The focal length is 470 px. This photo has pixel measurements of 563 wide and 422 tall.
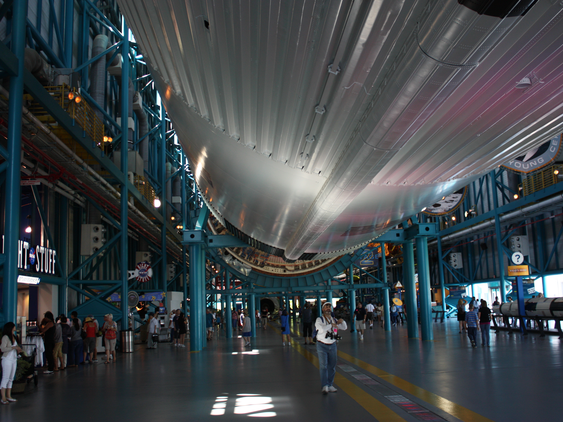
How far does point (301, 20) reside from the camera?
548 centimetres

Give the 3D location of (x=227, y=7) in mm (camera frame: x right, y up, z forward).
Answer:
(-664, 2525, 5877)

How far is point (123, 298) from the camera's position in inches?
760

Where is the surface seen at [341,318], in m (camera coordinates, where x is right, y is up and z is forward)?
(0.99, -1.75, 7.70)

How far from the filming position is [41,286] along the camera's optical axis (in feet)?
59.0

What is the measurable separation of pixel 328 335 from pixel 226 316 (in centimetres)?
2036

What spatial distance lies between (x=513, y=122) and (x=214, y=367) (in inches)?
335

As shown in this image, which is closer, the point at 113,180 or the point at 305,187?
the point at 305,187

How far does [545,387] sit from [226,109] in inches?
266

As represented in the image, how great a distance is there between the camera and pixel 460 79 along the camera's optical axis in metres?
4.20

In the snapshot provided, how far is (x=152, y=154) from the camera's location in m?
36.0

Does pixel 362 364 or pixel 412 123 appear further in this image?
pixel 362 364

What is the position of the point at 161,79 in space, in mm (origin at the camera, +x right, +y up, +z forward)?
(-2549, 2804, 10085)

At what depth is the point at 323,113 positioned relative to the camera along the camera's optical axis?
7.21 metres

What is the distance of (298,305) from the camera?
71.7 m

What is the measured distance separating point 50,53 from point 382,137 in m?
16.6

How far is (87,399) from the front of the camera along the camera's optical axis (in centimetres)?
784

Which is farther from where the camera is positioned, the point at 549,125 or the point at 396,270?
the point at 396,270

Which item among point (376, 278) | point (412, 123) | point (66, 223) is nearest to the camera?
point (412, 123)

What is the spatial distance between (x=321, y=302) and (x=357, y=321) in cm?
1526

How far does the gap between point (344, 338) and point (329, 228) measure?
8996 mm

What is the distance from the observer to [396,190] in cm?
981

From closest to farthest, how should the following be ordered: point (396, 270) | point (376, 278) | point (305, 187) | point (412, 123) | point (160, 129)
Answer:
1. point (412, 123)
2. point (305, 187)
3. point (376, 278)
4. point (160, 129)
5. point (396, 270)
